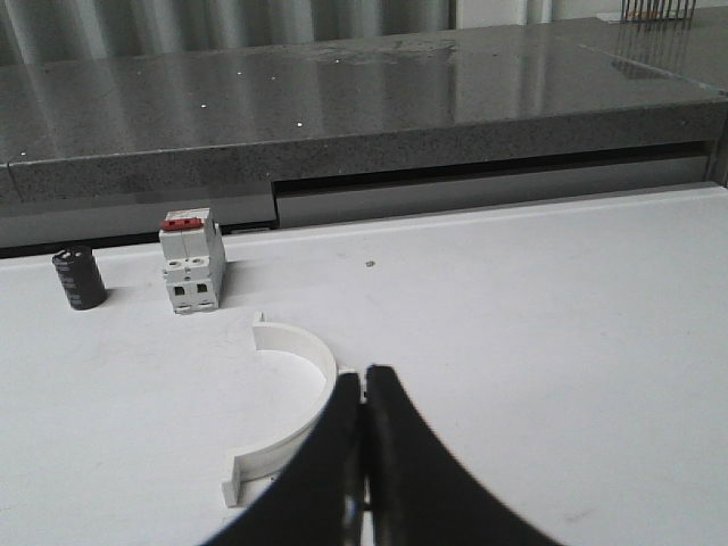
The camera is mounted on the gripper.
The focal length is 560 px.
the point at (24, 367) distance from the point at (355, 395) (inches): 15.5
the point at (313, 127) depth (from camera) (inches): 21.7
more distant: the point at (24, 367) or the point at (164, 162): point at (164, 162)
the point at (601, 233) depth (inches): 20.7
